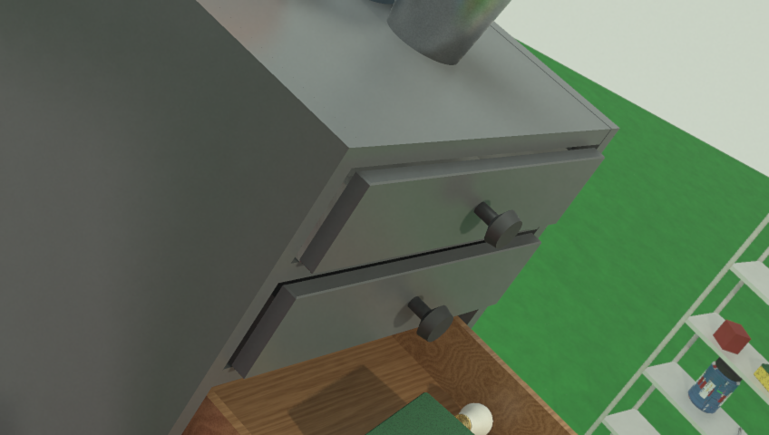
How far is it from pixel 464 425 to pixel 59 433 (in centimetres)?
31.2

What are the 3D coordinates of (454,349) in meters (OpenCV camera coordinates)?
(0.057, 0.107, 1.028)

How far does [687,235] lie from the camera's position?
4827mm

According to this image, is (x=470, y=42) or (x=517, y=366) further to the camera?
(x=517, y=366)

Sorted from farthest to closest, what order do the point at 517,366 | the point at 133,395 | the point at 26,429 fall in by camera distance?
1. the point at 517,366
2. the point at 26,429
3. the point at 133,395

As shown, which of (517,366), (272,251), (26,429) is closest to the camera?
(272,251)

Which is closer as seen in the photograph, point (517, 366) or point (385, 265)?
point (385, 265)

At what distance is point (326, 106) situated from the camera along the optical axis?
701mm

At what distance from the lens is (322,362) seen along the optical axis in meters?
0.974

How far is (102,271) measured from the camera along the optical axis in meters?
0.784

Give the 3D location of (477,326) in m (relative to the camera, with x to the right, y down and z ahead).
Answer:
(0.244, 0.287, 3.334)

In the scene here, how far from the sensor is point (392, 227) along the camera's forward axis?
0.756m

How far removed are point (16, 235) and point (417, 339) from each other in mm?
358

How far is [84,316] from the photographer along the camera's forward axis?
0.796 m

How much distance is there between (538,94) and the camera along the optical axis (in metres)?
0.926

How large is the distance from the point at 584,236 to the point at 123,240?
3573 mm

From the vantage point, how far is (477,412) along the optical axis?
0.986m

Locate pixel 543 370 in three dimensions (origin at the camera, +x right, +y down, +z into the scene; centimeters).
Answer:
(41.8, 40.1, 333.7)

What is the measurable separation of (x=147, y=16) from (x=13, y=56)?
0.120m

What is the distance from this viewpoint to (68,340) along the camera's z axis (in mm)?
806

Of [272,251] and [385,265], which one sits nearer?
[272,251]

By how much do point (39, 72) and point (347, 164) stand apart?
23.7 cm

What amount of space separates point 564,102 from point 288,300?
1.029ft
